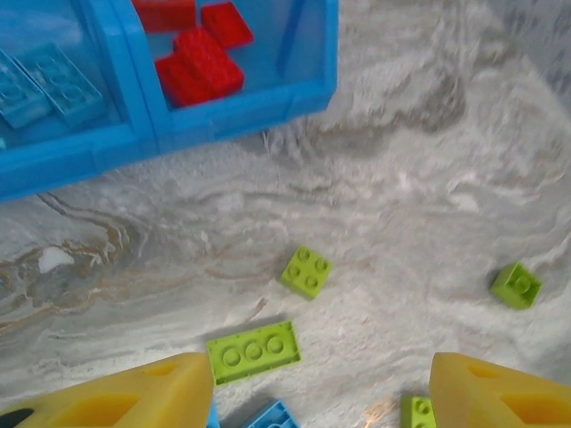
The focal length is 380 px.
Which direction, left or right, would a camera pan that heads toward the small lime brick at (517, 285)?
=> right
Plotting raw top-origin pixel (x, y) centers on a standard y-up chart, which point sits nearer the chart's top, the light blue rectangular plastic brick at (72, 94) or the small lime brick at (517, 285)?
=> the small lime brick
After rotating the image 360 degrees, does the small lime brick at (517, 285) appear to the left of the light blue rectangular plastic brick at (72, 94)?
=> no
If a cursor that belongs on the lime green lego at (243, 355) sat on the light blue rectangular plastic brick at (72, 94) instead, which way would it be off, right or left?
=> left
